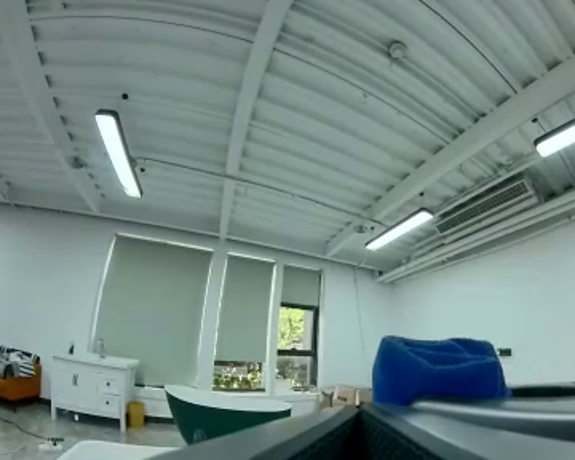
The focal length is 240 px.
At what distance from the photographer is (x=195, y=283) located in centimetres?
368.2

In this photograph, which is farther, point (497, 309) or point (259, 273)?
point (259, 273)

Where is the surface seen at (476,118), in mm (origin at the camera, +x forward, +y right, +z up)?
(1608, 1477, 1030)

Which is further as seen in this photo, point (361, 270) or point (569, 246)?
point (361, 270)

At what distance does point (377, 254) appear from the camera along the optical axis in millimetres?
4154

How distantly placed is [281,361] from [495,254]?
3.689m

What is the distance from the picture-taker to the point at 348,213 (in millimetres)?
2842

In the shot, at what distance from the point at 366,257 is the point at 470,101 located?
3140mm

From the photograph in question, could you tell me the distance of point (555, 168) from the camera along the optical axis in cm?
161.7

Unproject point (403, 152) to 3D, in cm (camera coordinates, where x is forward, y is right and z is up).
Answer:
(215.4, 105.6, 78.7)

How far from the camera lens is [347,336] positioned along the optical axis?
3.802 m

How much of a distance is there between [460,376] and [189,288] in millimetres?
3950

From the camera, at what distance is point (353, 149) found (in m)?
2.256

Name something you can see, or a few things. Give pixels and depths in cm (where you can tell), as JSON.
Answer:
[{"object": "ribbed white ceiling", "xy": [249, 69]}, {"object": "dark green tub", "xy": [229, 409], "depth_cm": 175.8}]

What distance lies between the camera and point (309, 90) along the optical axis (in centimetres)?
181.2

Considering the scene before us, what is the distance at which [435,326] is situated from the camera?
3.132m

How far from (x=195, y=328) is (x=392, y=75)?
3743 millimetres

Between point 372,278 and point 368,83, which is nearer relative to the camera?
point 368,83
